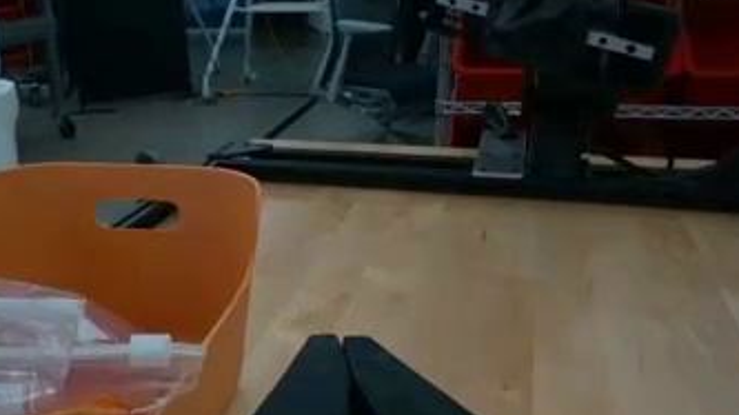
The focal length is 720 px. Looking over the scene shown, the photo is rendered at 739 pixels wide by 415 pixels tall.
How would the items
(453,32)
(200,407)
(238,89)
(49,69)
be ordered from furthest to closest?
(238,89) → (49,69) → (453,32) → (200,407)

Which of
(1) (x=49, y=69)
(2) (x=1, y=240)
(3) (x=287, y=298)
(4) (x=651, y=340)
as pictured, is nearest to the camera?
(2) (x=1, y=240)

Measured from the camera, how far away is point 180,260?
1.434 ft

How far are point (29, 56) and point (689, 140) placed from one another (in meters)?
3.637

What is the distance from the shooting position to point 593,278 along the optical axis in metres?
0.581

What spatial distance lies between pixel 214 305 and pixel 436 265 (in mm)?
224

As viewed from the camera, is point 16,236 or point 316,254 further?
point 316,254

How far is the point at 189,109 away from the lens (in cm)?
447.6

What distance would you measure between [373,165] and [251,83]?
4.419 meters

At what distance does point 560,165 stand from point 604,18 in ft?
0.725

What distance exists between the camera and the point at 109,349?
0.223 metres

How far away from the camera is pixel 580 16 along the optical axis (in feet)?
1.815

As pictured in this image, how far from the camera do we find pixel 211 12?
5084 mm

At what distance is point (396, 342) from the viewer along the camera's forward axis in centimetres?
48.0

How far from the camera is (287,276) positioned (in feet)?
1.892

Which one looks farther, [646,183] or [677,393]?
[646,183]

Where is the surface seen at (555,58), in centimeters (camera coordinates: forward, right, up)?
(56.0, 13.5, 10.9)

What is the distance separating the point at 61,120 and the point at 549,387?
13.069 feet

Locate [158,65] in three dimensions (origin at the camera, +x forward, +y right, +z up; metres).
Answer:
(4.711, -1.413, 0.949)

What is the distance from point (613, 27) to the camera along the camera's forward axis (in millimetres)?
552

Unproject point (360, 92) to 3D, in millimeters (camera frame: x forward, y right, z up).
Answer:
(3189, -50, 500)

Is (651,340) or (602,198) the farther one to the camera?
(602,198)

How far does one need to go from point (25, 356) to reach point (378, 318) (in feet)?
1.066
